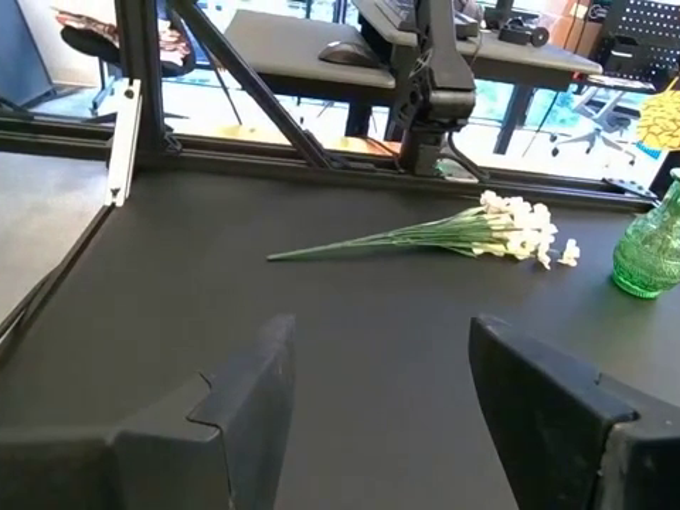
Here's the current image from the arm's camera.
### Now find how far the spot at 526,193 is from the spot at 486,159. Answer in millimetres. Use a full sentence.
The Euclidean distance from the spot at 486,159 to the spot at 526,193 measures 106 mm.

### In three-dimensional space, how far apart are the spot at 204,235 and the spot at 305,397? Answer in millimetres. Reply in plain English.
Straight-line distance, the spot at 204,235 to the spot at 305,397: 233 mm.

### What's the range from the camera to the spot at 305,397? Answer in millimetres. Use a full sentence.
From where the picture was taken, the spot at 305,397 is about 337 mm away.

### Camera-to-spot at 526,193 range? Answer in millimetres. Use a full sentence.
From the lens, the spot at 526,193 is about 681 mm away.

